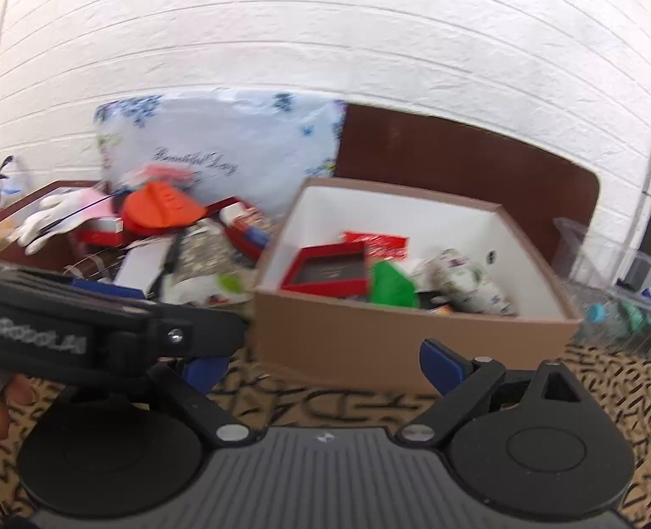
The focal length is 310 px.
* **distant one of the patterned white pouch at (465,282), the brown cardboard box at (410,333):** the patterned white pouch
* **real distance the surface at (368,353) to the red tray at (330,270):** 17.2 cm
* **estimated depth of the red tray at (330,270):** 41.2 cm
* **depth diff the surface at (456,248) - the surface at (589,283):** 13.8 cm
* **the surface at (426,4) distance from viewpoint:** 35.1 cm
* **range to the surface at (452,298):** 35.0 cm
* **nearer of the surface at (102,337) and the surface at (221,459):** the surface at (221,459)
